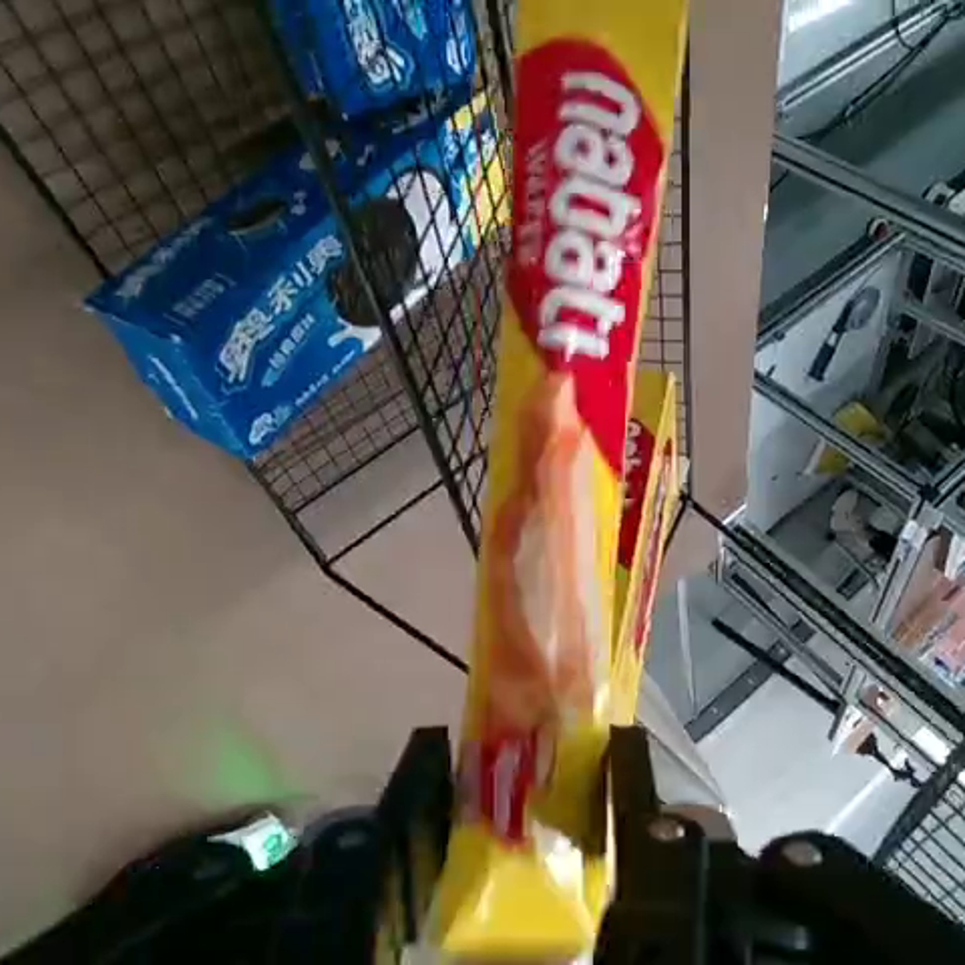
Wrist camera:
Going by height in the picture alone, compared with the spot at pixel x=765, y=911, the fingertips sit higher.
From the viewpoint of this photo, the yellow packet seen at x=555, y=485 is 5 inches away.
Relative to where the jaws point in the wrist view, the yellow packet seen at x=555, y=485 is 2 inches up.
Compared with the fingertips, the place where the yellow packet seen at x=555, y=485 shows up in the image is higher.
